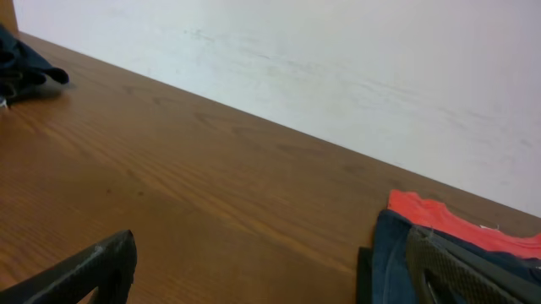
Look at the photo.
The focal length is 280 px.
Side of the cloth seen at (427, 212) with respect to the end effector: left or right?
right

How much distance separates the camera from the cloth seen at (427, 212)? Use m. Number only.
0.418

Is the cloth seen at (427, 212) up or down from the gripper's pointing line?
down

